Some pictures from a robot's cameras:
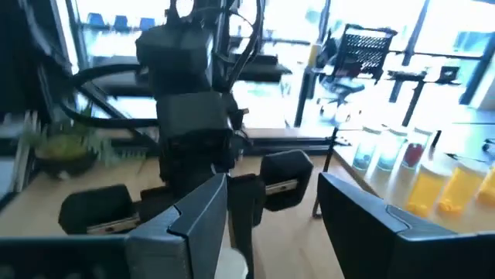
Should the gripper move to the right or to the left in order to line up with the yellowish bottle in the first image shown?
right

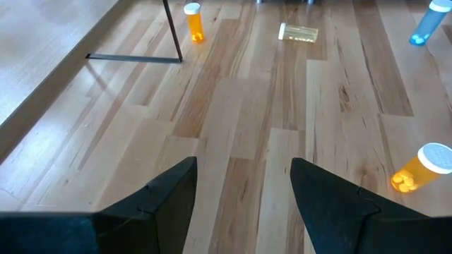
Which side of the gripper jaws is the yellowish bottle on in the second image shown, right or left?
right

